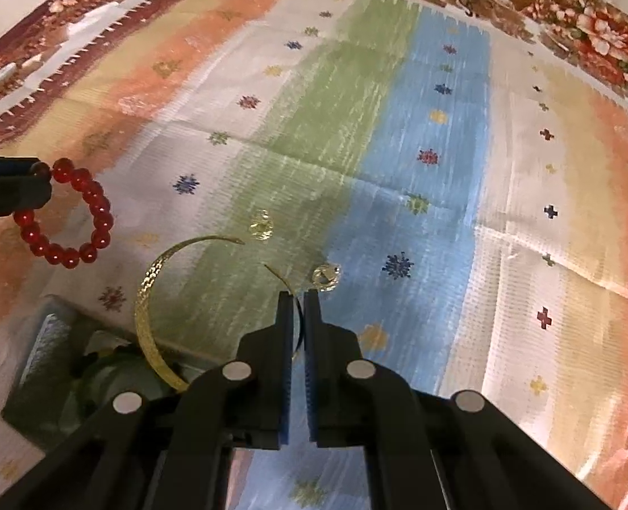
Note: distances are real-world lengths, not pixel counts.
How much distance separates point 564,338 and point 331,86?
1.144ft

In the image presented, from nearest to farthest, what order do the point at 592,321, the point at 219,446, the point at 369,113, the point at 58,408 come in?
the point at 219,446, the point at 58,408, the point at 592,321, the point at 369,113

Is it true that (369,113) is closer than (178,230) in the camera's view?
No

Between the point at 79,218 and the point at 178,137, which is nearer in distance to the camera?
the point at 79,218

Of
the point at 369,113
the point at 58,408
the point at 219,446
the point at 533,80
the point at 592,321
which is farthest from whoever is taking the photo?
the point at 533,80

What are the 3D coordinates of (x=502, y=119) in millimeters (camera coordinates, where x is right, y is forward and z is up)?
(225, 346, 153)

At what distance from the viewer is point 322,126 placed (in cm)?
32.6

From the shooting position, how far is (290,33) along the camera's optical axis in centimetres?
40.0

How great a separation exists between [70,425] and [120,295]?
11.4cm

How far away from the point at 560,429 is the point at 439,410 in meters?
0.242

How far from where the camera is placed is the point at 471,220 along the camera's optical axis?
0.940 ft

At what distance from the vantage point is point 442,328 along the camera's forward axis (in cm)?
24.5

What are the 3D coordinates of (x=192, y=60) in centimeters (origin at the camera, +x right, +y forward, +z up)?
(-15.2, 37.0, 24.2)

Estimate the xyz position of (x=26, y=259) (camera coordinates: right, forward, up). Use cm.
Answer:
(-26.1, 23.9, -1.2)

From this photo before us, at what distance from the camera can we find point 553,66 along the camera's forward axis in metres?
0.425

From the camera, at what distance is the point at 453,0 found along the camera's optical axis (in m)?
0.492

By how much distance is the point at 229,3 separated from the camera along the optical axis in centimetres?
44.2

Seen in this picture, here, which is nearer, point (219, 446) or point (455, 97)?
point (219, 446)

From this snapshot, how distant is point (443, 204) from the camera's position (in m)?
0.292

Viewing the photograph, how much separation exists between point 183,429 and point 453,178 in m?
0.308

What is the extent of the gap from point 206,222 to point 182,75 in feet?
0.706

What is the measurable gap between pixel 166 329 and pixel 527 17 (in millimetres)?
821

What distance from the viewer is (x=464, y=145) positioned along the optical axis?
0.323 meters
